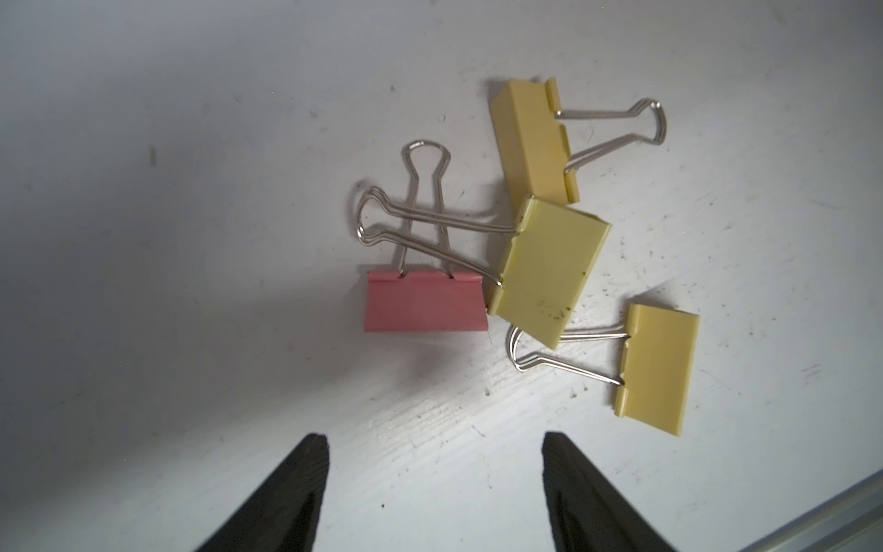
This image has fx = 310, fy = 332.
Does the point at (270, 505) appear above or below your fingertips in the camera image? below
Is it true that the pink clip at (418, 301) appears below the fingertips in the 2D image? no
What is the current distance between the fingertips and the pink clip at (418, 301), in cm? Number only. 5.3
